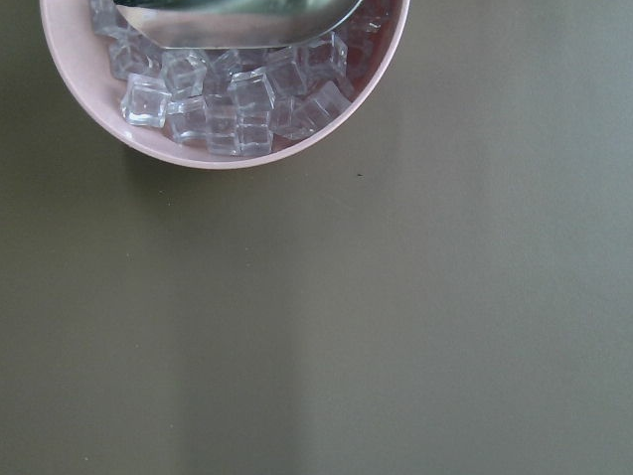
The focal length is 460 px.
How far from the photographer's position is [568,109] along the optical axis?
1.070 ft

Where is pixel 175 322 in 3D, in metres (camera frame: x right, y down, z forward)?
(-0.107, 0.064, 0.348)

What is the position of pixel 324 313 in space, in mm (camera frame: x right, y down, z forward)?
(6, 56, 340)

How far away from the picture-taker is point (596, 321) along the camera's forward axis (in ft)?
1.069

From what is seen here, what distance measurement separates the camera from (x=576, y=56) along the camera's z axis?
0.325 metres

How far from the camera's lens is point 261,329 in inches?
13.51

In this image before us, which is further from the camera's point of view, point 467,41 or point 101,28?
point 467,41

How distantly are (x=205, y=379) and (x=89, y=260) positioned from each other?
0.413ft

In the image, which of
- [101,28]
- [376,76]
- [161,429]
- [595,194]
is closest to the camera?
[376,76]

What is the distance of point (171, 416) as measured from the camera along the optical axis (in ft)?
1.144

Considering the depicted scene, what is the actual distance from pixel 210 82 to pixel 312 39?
7.3 centimetres

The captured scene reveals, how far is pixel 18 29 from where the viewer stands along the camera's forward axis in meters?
0.354

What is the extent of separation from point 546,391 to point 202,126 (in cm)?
30.1

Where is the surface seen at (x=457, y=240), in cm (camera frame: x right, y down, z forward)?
(10.2, 0.3, 33.2)

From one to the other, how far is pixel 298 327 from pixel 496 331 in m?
0.143

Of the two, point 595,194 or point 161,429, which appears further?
point 161,429

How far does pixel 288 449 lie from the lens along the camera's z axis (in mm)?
343

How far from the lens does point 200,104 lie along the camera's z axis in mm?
291

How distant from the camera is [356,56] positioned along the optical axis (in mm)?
290

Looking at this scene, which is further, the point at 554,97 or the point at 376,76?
the point at 554,97

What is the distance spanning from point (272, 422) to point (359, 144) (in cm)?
21.6

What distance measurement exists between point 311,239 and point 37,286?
0.215 metres

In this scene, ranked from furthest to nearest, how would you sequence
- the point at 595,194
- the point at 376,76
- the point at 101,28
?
the point at 595,194
the point at 101,28
the point at 376,76
